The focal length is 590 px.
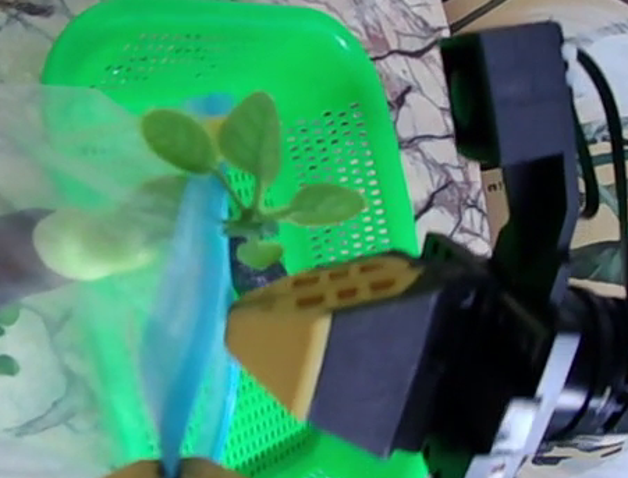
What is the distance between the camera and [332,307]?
17.0cm

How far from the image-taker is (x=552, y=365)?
15.1 centimetres

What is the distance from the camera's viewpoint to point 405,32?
25.96 inches

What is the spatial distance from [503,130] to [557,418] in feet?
0.316

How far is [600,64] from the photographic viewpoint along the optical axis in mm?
670

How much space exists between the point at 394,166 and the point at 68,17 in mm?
260

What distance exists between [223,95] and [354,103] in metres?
0.099

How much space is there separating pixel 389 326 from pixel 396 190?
11.21 inches

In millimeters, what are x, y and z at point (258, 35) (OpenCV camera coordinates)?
(-34, -133, 370)

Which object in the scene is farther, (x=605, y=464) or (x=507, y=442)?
(x=605, y=464)

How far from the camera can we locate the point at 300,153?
0.477 m

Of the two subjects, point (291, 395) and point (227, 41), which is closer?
point (291, 395)

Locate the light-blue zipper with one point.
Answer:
[185, 344]

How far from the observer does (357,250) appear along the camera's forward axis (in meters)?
0.462

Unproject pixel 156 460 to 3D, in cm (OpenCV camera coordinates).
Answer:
(-2.3, 3.5, 8.6)

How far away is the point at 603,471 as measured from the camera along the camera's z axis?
0.724 m

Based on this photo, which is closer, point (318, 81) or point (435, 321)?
point (435, 321)

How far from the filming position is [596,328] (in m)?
0.180
